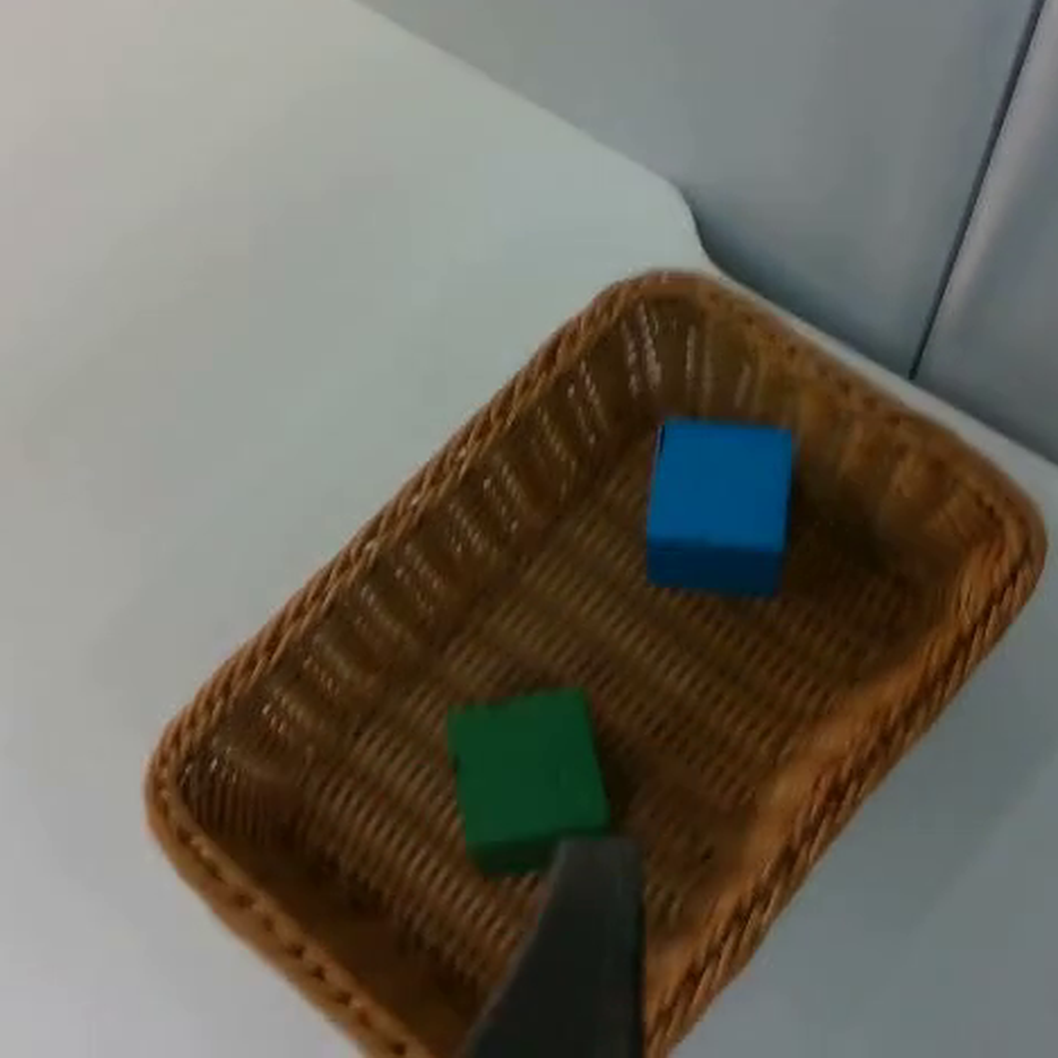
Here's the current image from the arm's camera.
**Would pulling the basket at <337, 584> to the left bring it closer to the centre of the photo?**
no

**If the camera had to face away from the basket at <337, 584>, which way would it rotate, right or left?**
right

